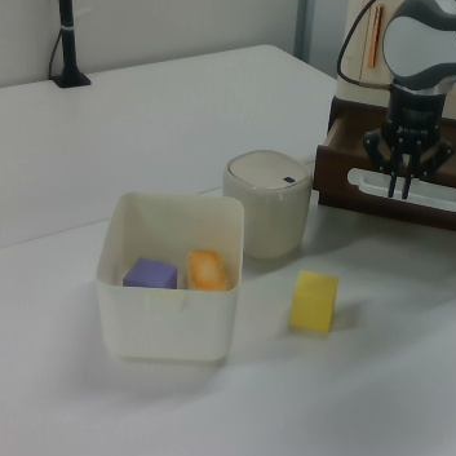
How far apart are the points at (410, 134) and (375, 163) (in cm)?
6.5
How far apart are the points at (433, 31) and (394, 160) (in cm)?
29.3
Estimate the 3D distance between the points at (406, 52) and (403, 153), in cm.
25.8
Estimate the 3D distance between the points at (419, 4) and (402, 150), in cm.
27.8
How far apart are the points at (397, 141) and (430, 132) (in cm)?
4.7
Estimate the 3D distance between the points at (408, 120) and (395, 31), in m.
0.196
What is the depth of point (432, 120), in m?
1.049
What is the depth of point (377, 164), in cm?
111.9
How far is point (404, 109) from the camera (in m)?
1.042
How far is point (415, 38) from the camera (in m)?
0.851
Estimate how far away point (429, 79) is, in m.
0.867
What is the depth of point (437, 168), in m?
1.112
